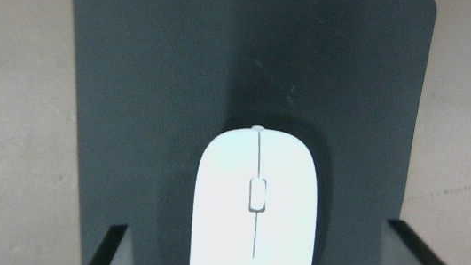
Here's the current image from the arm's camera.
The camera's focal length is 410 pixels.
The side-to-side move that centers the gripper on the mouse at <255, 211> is 2 mm right.
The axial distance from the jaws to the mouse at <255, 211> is 25 mm.
